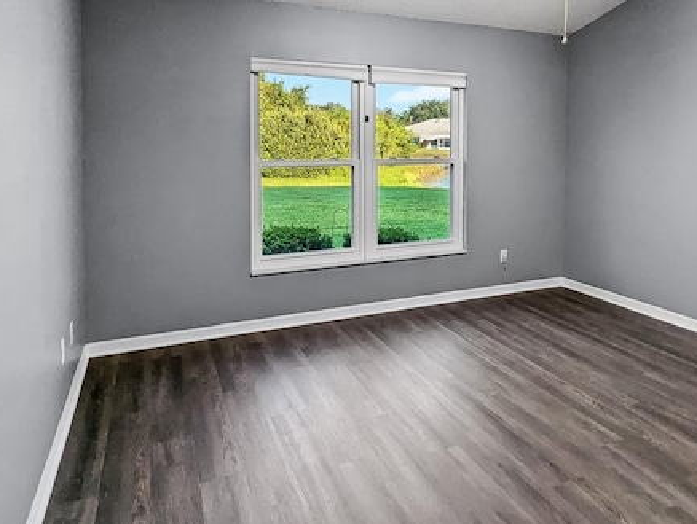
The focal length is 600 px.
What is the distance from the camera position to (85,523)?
2198 millimetres

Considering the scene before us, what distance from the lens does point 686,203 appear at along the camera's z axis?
4396 mm

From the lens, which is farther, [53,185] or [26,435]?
[53,185]

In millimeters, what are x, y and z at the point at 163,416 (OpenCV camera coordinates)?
(-944, 802, 3137)

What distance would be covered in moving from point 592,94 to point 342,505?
4.55 meters

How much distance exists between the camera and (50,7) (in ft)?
9.59

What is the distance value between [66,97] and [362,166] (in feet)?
7.28

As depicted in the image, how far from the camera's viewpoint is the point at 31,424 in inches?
86.0

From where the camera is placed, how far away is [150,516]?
2228 millimetres

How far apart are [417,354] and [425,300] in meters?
1.32

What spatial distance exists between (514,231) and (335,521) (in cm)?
401

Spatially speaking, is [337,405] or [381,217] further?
[381,217]

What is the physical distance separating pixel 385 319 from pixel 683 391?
234cm

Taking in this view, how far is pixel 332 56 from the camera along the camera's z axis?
186 inches

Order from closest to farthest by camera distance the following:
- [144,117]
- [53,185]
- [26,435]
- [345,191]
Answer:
[26,435] → [53,185] → [144,117] → [345,191]

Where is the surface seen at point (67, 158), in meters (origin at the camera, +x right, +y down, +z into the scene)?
(-1.49, -0.54, 3.43)

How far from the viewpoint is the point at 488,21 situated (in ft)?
16.9

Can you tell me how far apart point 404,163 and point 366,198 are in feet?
1.63

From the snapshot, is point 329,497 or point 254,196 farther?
point 254,196

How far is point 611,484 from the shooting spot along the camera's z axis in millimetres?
2260

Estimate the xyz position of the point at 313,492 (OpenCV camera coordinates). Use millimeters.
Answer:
(-137, 917, 2326)

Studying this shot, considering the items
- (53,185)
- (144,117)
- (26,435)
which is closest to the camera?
(26,435)

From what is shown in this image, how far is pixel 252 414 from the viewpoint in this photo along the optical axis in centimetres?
311
